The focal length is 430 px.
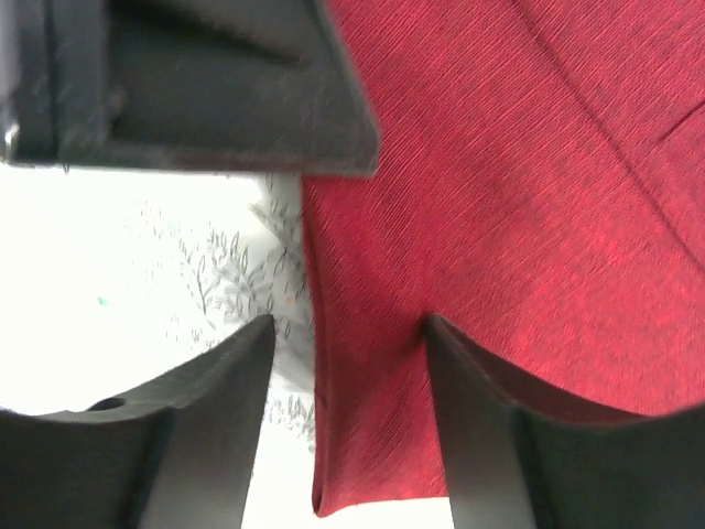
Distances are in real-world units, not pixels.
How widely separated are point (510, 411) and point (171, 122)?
0.070m

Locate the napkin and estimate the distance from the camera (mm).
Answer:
(518, 198), 138 mm

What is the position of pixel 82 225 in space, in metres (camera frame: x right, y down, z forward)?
(-0.092, -0.015, 0.146)

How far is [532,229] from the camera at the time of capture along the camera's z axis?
141 mm

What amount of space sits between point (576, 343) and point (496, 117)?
0.282 ft

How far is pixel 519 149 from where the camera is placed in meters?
0.133

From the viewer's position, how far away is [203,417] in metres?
0.080

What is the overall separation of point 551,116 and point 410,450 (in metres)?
0.127

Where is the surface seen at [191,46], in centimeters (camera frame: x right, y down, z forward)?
(-2.5, -3.4, 6.6)

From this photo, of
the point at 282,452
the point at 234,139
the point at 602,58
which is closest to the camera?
the point at 234,139

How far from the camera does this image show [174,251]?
148 mm

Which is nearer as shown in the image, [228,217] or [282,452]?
[228,217]

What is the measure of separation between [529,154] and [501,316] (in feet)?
0.180

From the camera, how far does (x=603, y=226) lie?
14.2cm

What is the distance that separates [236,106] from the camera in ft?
0.241

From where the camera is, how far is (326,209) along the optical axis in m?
0.126

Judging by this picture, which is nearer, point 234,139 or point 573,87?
point 234,139

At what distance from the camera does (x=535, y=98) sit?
0.420ft
